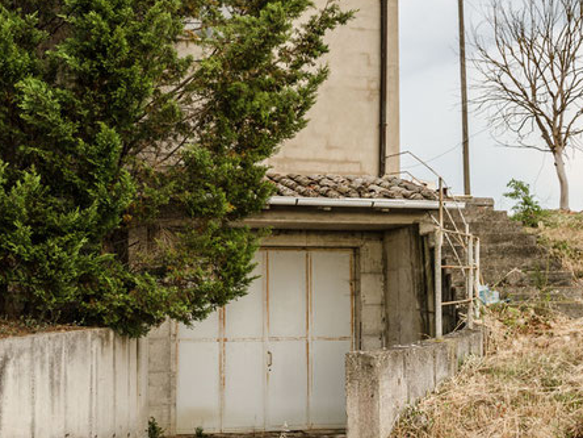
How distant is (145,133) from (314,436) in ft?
16.2

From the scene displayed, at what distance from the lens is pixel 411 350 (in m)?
6.87

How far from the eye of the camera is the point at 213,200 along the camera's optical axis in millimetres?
8652

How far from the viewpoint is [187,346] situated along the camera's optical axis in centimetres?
1115

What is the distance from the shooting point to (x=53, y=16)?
30.4ft

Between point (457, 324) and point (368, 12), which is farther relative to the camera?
point (368, 12)

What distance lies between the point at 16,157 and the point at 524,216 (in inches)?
307

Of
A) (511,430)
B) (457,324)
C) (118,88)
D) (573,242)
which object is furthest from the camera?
(573,242)

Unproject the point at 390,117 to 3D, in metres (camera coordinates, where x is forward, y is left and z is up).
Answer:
(13.27, -1.69, 1.74)

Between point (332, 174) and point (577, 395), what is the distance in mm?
6465

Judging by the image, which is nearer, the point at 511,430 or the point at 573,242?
the point at 511,430

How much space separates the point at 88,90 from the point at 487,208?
673 centimetres

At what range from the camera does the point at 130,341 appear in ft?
31.3

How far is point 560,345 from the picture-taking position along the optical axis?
27.3 feet

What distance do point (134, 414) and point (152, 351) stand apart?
3.46ft

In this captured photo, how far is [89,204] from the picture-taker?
26.9 feet

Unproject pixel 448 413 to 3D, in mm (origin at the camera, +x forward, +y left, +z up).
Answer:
(6679, -1371, -1712)

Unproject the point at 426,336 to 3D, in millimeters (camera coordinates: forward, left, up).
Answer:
(10645, -1868, -1640)

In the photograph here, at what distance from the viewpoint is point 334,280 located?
12.0 metres

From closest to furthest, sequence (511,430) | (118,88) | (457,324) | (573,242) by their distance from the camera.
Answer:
(511,430)
(118,88)
(457,324)
(573,242)

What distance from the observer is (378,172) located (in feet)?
42.9

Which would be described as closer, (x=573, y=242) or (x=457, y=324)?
(x=457, y=324)

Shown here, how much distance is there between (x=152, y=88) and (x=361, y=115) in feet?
18.0
